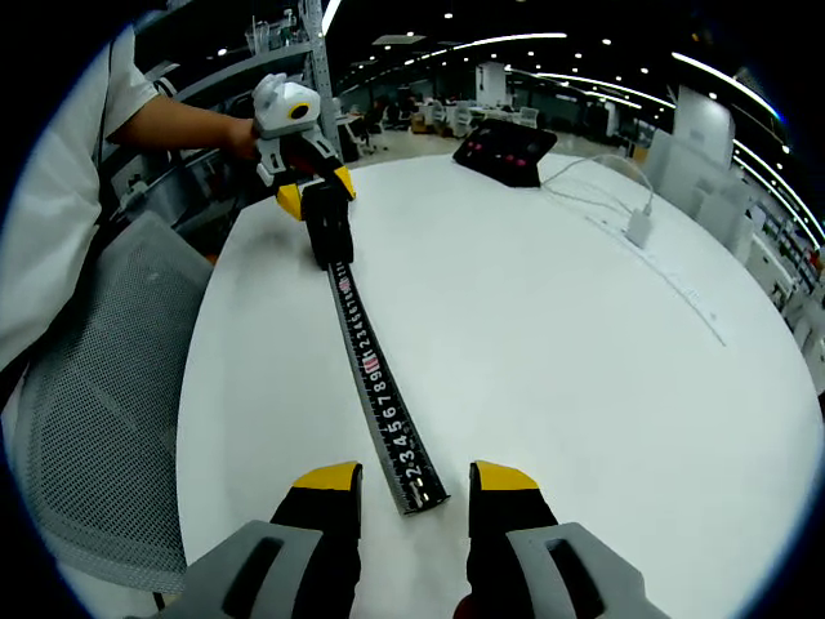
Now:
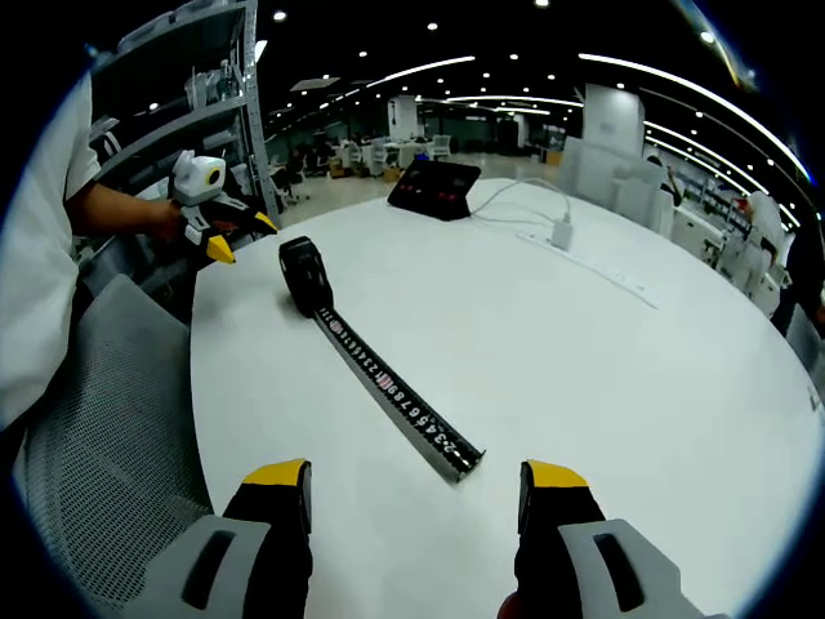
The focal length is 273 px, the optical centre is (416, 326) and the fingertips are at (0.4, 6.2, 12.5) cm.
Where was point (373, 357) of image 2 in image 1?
[368, 330]
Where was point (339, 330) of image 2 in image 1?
[346, 290]
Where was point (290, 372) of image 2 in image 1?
[284, 329]
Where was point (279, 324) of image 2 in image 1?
[293, 273]
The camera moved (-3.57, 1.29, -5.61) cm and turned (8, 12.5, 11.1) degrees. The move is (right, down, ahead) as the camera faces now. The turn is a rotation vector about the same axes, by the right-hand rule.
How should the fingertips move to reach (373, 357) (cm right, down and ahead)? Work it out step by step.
Same point in image 1: (368, 330)
Lens distortion: small
Corrected for the turn = (368, 330) rotated by (-8, -12.5, -11.1) degrees = (308, 386)
Shift in x = 308 − 373 = -65 px
Pixels from centre = 308 − 416 = -108 px
Depth = (focal length × move right − pixels from centre × move ahead) / shift = (273 × (-3.57) − (-108) × (-5.61)) / (-65) = (-974.61 − 605.88) / (-65) = -1580.49 / (-65) = 24.3 cm
Right of the camera = (x − centre x) × depth / focal length = (373 − 416) × 24.3 / 273 = -3.8 cm
Down from the camera = (y − centre y) × depth / focal length = (357 − 326) × 24.3 / 273 = 2.8 cm
Offset = (right, down, depth) − fingertips = (-3.8, 2.8, 24.3) − (0.4, 6.2, 12.5) = (-4.2, -3.4, 11.8) cm
If I closed now, would that point be between the fingertips? no
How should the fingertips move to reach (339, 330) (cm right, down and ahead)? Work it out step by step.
Same point in image 1: (346, 290)
Lens distortion: small
Corrected for the turn = (346, 290) rotated by (-8, -12.5, -11.1) degrees = (276, 348)
Shift in x = 276 − 339 = -63 px
Pixels from centre = 276 − 416 = -140 px
Depth = (focal length × move right − pixels from centre × move ahead) / shift = (273 × (-3.57) − (-140) × (-5.61)) / (-63) = (-974.61 − 785.4) / (-63) = -1760.01 / (-63) = 27.9 cm
Right of the camera = (x − centre x) × depth / focal length = (339 − 416) × 27.9 / 273 = -7.9 cm
Down from the camera = (y − centre y) × depth / focal length = (330 − 326) × 27.9 / 273 = 0.4 cm
Offset = (right, down, depth) − fingertips = (-7.9, 0.4, 27.9) − (0.4, 6.2, 12.5) = (-8.3, -5.8, 15.4) cm
If I closed now, would that point be between the fingertips? no
